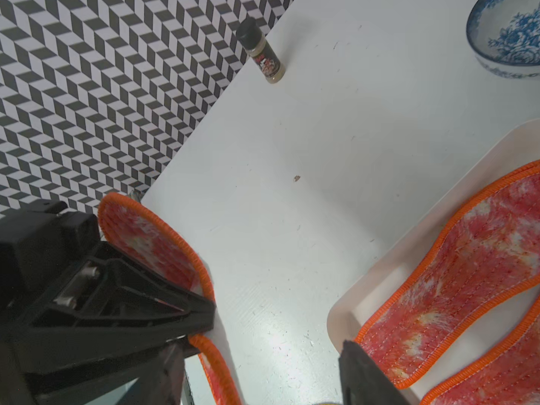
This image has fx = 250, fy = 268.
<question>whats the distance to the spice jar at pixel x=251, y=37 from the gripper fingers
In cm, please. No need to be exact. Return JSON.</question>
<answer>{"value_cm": 45}</answer>
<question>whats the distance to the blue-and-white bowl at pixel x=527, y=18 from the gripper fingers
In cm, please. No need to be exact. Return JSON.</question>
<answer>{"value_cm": 42}</answer>
